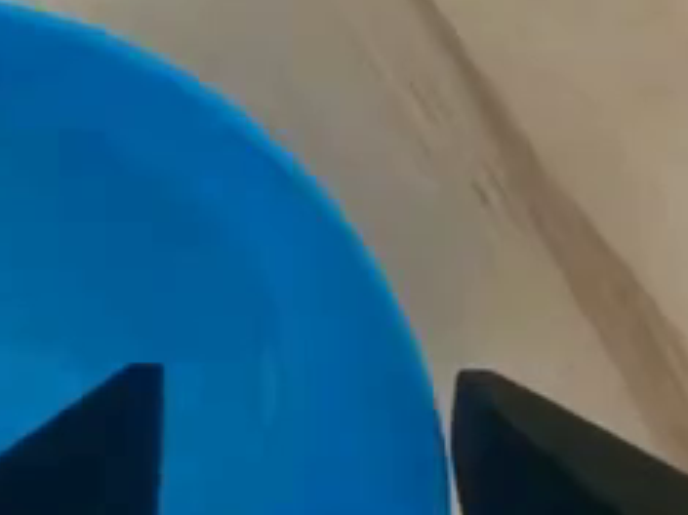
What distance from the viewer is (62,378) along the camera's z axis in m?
0.139

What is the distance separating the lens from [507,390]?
10.1cm

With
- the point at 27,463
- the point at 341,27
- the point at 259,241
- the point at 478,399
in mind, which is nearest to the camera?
the point at 27,463

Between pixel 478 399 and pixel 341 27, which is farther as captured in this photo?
pixel 341 27

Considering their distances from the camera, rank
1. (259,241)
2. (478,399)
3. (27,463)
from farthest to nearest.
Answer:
(259,241)
(478,399)
(27,463)

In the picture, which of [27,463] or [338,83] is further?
[338,83]

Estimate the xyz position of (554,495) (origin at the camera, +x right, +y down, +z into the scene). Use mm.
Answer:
(17, 20, 82)

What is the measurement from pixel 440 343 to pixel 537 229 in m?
0.026

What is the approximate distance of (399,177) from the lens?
0.537ft

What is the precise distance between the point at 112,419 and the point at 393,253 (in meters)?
0.085

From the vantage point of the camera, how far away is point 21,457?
0.253 feet

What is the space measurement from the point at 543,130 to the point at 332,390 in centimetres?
6.0

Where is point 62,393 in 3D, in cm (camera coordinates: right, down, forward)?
(-4.3, 2.1, 14.1)

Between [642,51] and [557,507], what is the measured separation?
0.102 m

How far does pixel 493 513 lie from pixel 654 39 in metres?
0.097

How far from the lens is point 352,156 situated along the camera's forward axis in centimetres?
16.2

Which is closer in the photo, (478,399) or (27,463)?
(27,463)

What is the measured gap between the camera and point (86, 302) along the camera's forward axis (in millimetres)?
138

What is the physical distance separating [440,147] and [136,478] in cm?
9.3

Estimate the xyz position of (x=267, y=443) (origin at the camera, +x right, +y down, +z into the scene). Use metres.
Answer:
(-0.012, 0.028, 0.145)

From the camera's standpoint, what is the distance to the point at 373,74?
15.9cm

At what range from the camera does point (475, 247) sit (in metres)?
0.168

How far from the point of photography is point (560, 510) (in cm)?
8.1
